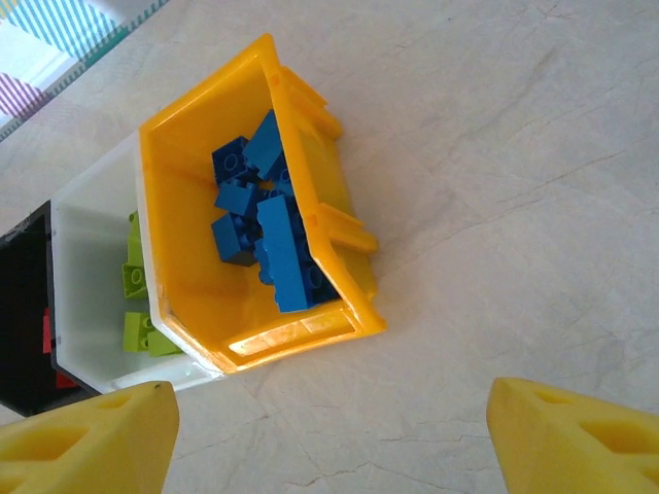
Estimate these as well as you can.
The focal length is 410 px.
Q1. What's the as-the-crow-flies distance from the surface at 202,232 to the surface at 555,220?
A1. 22.6 centimetres

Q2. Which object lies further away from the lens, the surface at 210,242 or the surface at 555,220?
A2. the surface at 210,242

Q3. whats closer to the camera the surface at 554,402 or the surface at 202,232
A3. the surface at 554,402

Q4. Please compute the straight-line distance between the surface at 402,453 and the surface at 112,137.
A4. 42.9 centimetres

